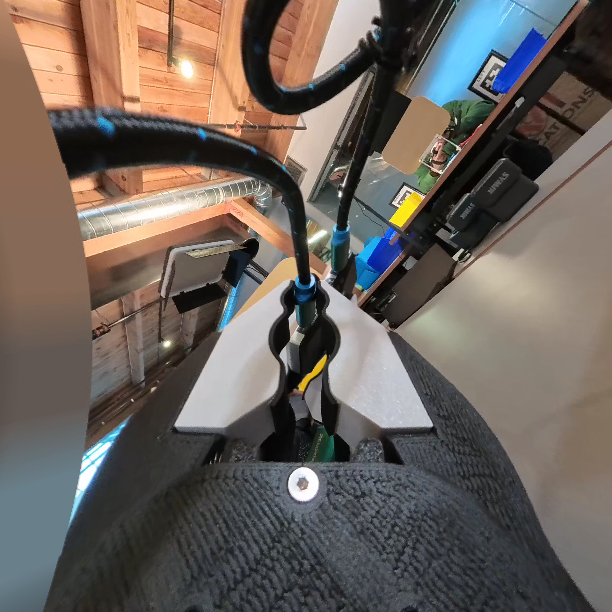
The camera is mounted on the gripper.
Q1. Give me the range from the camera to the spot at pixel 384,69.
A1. 9.0cm.

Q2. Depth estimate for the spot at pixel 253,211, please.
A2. 345.1cm.

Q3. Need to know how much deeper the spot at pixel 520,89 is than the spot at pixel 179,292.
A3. 25.2cm.

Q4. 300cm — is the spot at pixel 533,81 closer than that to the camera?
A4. Yep.

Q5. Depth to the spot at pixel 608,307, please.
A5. 17.8cm.

